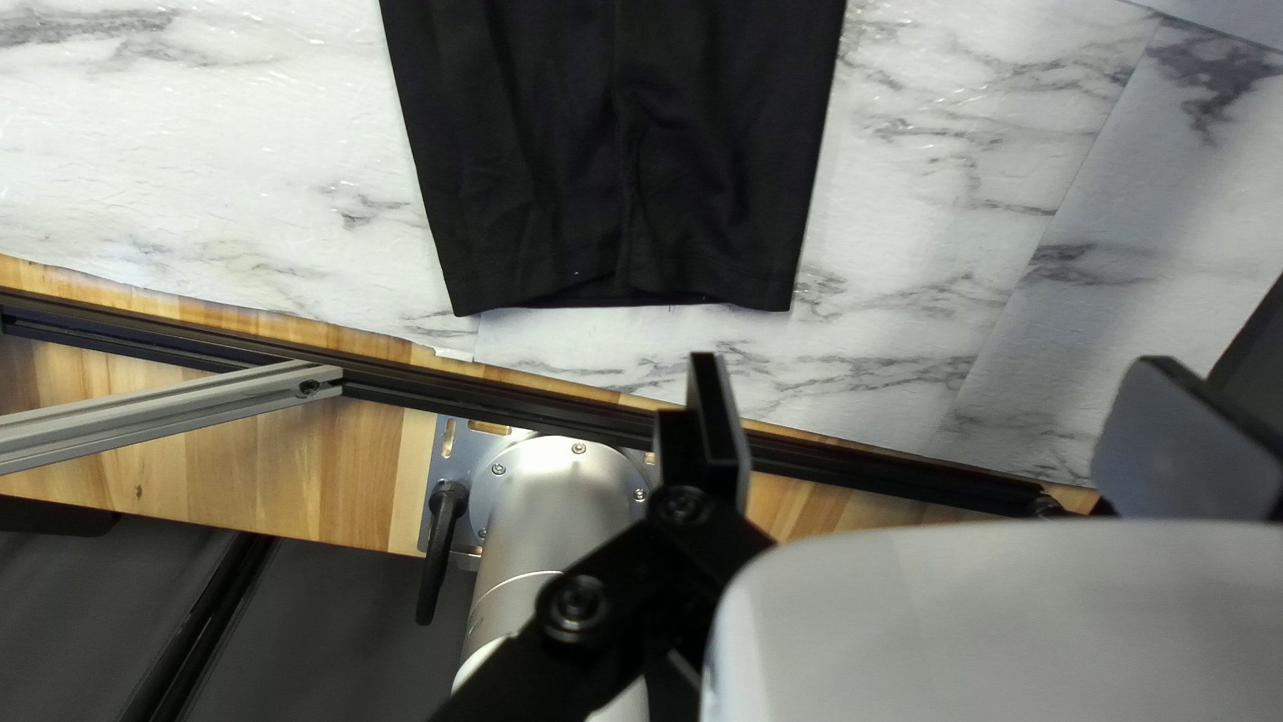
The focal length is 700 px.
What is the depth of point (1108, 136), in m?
0.383
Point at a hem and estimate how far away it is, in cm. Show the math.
Location: (615, 288)
Edge pixels: (454, 281), (794, 276)
Size in the image = sqrt((794 - 454)^2 + (281 - 276)^2) = 340 px
Actual size: about 19.4 cm
Distance = focal length * actual size / size in the image = 700 * 19.4 / 340 = 39.9 cm
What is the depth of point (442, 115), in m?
0.362
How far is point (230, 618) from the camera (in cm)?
83.8
